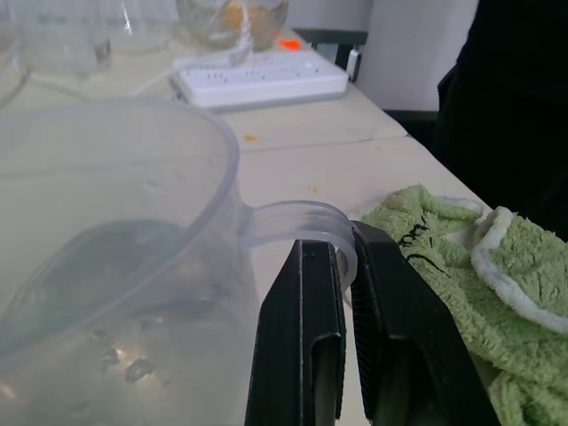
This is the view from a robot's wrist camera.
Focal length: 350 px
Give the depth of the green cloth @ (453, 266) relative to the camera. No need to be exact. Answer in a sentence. Along the camera's viewing axis, the green cloth @ (453, 266) is 203 mm out.
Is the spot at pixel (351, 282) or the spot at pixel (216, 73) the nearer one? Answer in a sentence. In this photo, of the spot at pixel (351, 282) and the spot at pixel (216, 73), the one closer to the camera is the spot at pixel (351, 282).
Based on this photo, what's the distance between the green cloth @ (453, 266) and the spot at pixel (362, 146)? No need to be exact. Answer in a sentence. In the real scene, the green cloth @ (453, 266) and the spot at pixel (362, 146) are separated by 168 mm, point to point.
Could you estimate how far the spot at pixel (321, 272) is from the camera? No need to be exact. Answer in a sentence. In camera coordinates, the spot at pixel (321, 272) has a depth of 71 mm.
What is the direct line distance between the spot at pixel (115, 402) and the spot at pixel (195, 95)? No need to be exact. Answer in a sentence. The 3D distance between the spot at pixel (115, 402) and the spot at pixel (195, 95) comes to 292 mm.
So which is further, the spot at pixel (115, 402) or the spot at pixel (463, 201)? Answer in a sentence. Out of the spot at pixel (115, 402) and the spot at pixel (463, 201), the one further from the camera is the spot at pixel (463, 201).
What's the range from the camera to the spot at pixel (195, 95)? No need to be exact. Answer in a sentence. Along the camera's viewing axis, the spot at pixel (195, 95) is 352 mm out.
